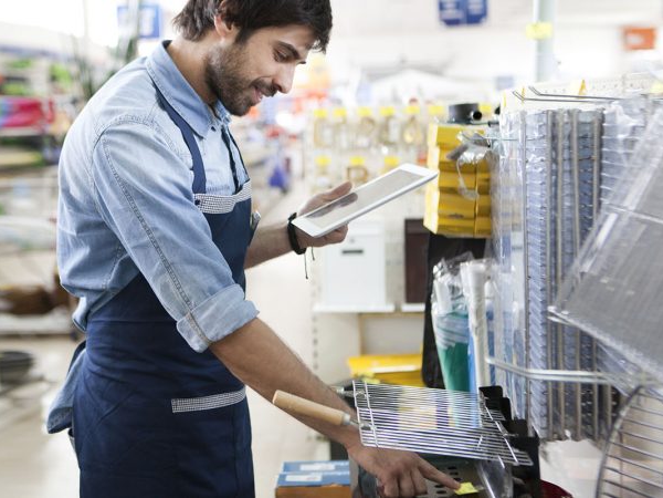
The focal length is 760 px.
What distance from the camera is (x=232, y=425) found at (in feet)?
5.52

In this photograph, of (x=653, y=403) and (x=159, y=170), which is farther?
(x=653, y=403)

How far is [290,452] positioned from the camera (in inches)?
156

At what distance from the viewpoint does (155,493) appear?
1.62 meters

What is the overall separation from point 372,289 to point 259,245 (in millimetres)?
2014

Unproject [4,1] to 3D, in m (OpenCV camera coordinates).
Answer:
(-3.53, -2.67, 8.09)

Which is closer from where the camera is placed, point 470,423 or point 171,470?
point 470,423

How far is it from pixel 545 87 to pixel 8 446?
3.48 m

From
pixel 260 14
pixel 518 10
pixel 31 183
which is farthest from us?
pixel 518 10

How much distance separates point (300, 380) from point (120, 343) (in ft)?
1.50

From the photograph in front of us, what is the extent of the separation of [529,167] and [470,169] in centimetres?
71

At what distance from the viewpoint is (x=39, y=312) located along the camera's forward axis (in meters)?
6.04

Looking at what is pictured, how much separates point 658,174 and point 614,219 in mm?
87

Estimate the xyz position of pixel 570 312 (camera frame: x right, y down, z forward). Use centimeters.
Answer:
(34, 9, 109)

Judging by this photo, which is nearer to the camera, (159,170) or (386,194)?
(159,170)

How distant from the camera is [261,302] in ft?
24.1

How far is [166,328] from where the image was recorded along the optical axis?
5.17ft

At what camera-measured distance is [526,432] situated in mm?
1290

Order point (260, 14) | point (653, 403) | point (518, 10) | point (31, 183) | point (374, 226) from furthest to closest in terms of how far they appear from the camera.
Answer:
point (518, 10) > point (31, 183) > point (374, 226) > point (653, 403) > point (260, 14)

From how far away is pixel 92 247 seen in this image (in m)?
1.52

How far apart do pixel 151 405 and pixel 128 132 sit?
0.59 metres

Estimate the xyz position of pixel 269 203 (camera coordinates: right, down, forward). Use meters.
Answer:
(-1.13, -0.83, 13.67)

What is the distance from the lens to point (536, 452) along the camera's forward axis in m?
1.24
